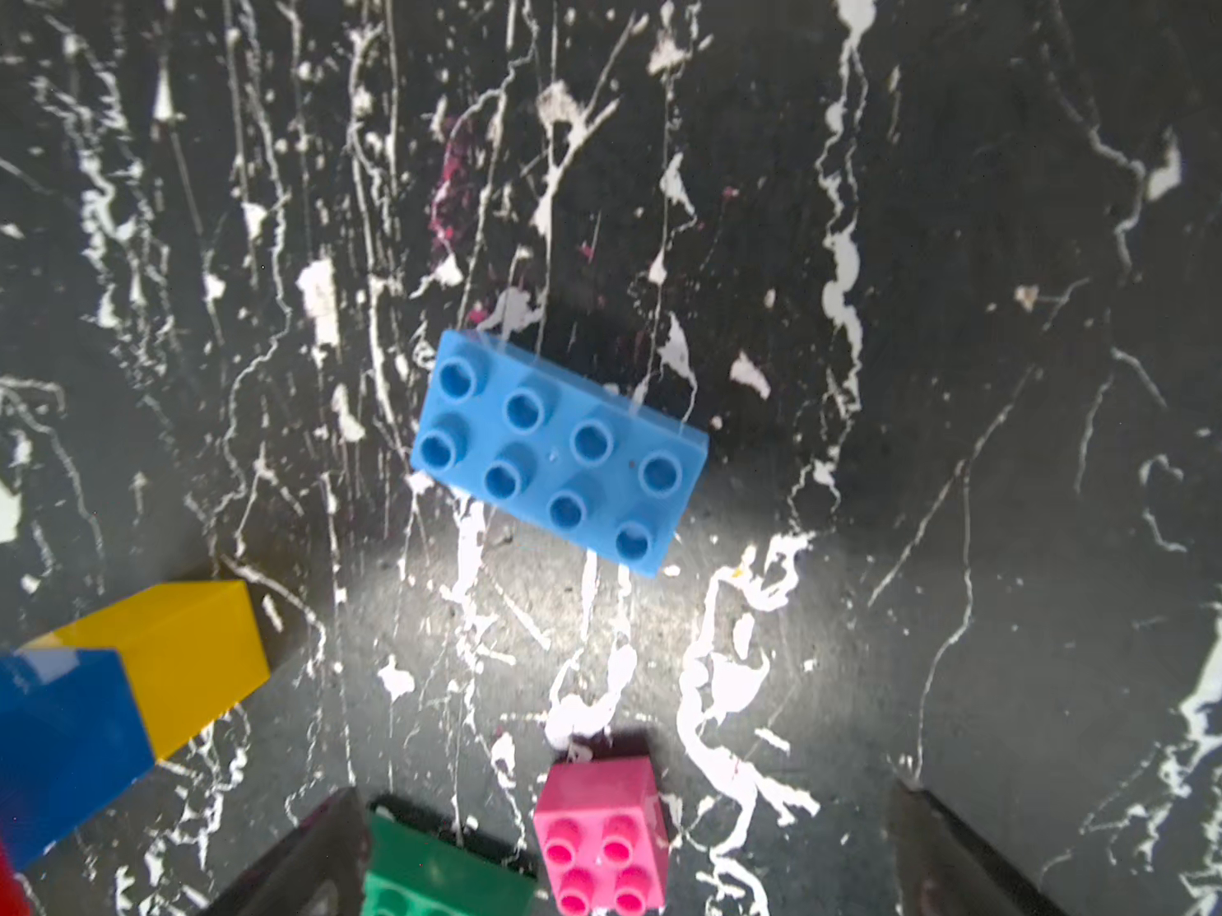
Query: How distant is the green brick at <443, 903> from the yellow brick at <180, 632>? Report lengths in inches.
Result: Roughly 4.2 inches.
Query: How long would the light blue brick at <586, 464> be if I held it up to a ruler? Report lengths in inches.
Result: Maybe 2.5 inches.
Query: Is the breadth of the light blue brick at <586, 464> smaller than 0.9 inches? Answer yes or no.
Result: No
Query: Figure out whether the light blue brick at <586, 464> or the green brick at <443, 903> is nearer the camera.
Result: The light blue brick is nearer the lens.
